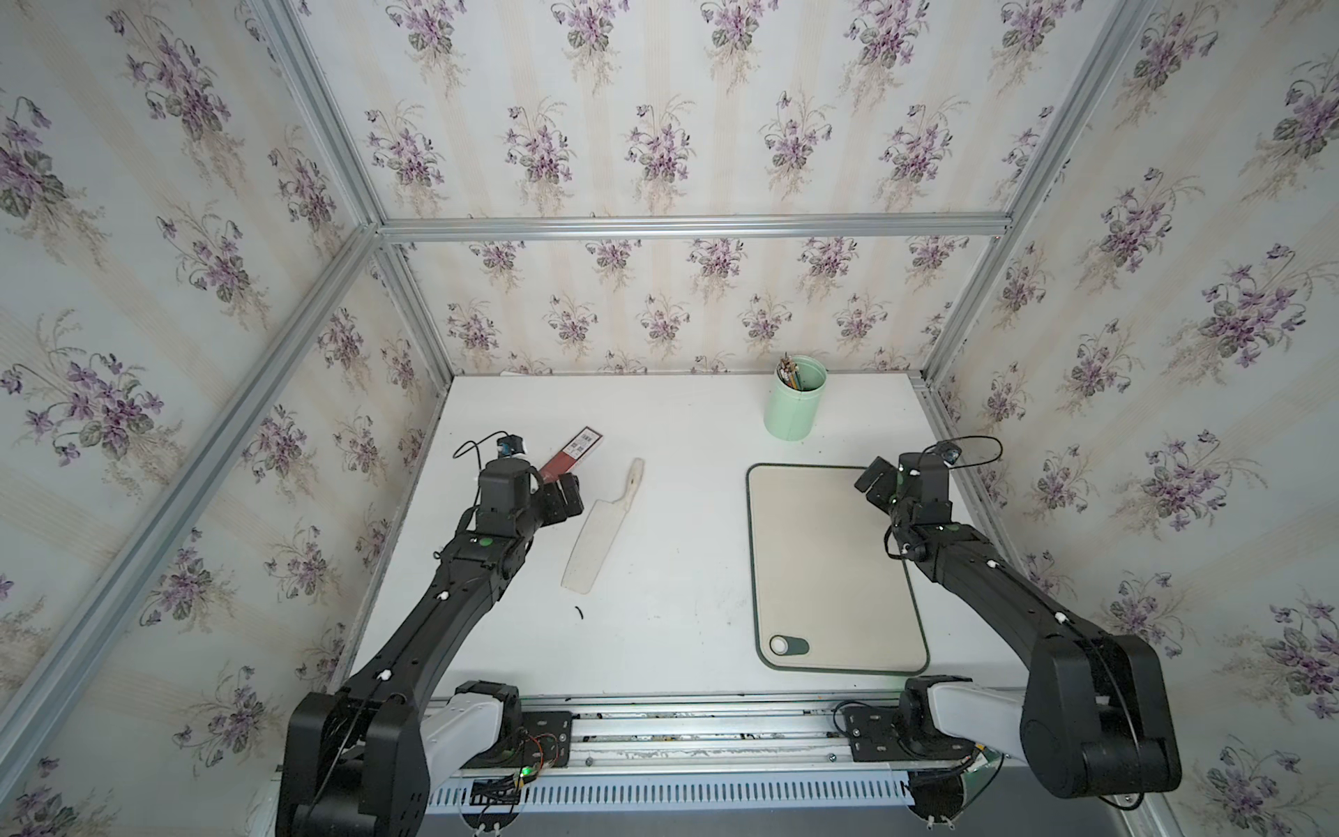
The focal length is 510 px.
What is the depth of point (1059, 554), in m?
0.910
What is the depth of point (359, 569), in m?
0.937
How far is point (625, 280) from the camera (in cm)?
108.9
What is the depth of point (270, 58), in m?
0.725
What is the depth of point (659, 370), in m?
1.270
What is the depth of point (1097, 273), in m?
0.828
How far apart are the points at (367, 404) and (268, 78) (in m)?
0.515
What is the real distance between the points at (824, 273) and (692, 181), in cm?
34.4
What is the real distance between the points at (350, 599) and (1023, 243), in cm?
139.5
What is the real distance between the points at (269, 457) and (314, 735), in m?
0.493
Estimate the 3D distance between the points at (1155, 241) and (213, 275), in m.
1.282
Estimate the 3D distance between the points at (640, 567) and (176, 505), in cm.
63.3
